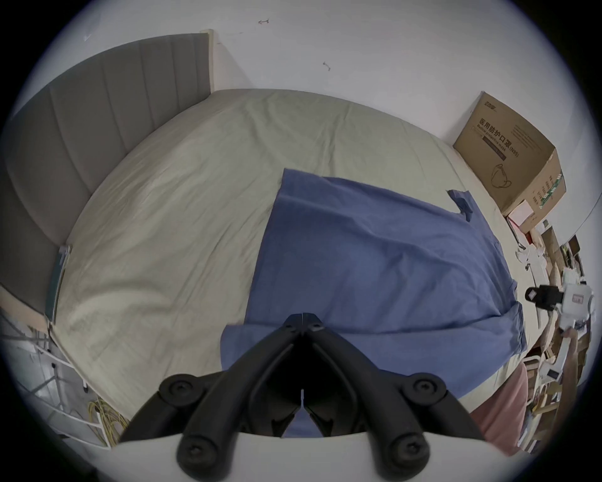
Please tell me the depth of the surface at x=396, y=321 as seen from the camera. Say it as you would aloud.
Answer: Nineteen centimetres.
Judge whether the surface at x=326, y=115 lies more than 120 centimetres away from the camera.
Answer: Nope.
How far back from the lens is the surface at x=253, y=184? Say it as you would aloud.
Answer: Twenty-seven centimetres.
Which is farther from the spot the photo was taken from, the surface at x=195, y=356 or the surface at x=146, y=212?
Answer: The surface at x=146, y=212.
